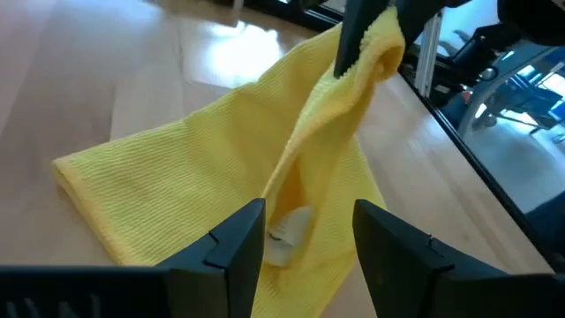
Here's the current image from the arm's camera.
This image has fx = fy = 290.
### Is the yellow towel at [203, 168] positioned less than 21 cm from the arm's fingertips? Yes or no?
yes

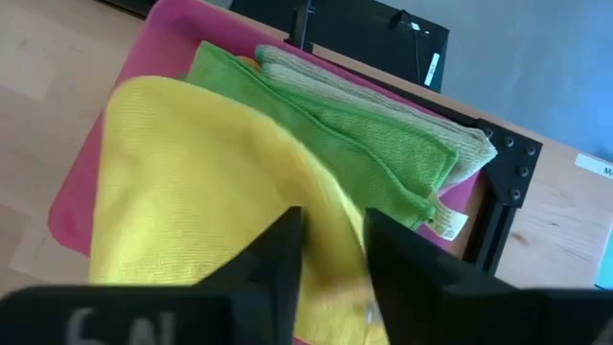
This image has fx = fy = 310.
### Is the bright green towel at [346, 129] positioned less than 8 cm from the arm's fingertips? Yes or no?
no

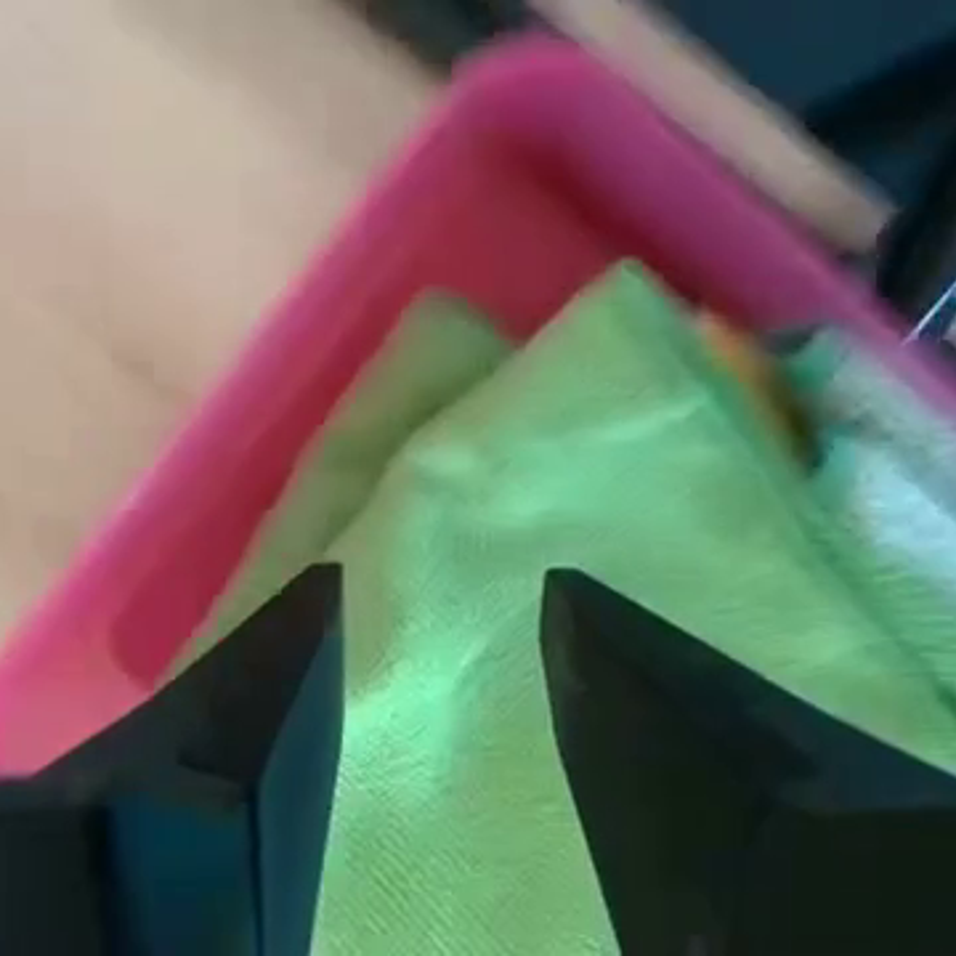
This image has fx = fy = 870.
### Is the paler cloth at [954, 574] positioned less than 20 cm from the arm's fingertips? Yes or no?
yes

